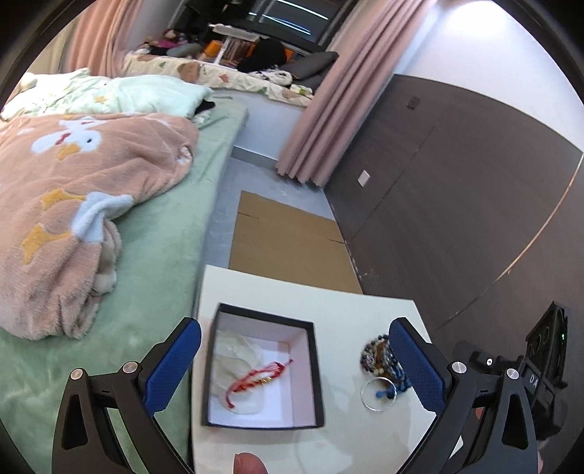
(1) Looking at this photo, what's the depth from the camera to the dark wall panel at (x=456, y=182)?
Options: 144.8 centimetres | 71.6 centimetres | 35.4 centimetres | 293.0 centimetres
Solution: 71.6 centimetres
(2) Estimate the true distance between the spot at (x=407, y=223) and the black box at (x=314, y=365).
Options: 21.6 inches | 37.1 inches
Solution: 37.1 inches
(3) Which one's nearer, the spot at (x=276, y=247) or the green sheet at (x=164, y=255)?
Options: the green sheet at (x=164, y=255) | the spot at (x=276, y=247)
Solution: the green sheet at (x=164, y=255)
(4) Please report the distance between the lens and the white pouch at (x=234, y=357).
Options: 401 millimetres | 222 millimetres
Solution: 222 millimetres
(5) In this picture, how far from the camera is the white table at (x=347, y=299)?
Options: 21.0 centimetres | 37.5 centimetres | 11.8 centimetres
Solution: 37.5 centimetres
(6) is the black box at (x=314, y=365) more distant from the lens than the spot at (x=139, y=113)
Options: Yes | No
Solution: No
